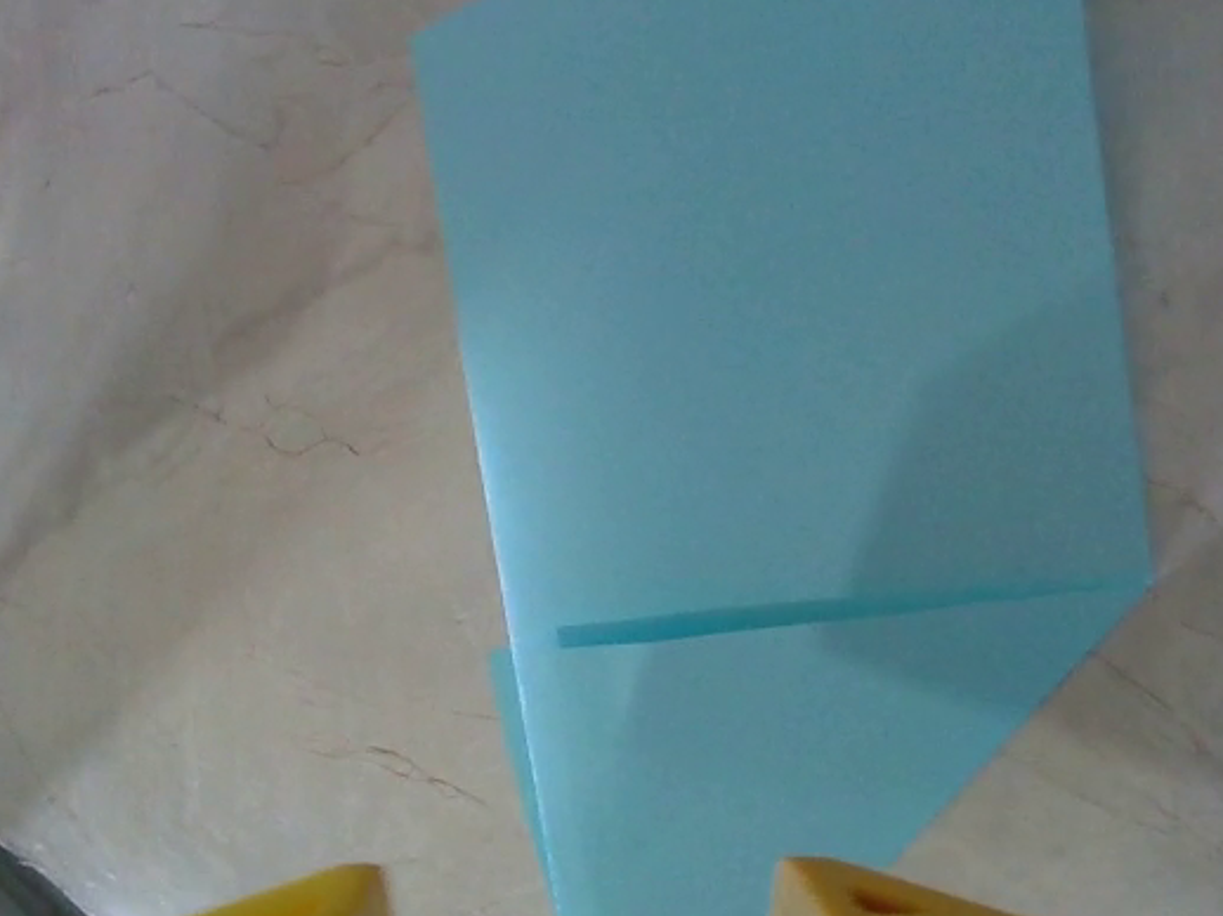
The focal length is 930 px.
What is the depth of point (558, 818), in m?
0.156
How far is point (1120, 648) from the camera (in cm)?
12.9
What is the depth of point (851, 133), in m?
0.136
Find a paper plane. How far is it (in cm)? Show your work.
Pixel: (789, 393)
Edges: (498, 568), (1144, 485)
Size in pixels = √((1144 - 498)² + (568 - 485)²) = 651 px
Actual size ≈ 9.7 cm
Depth = focal length · actual size / size in pixels = 930 · 9.7 / 651 = 13.9 cm
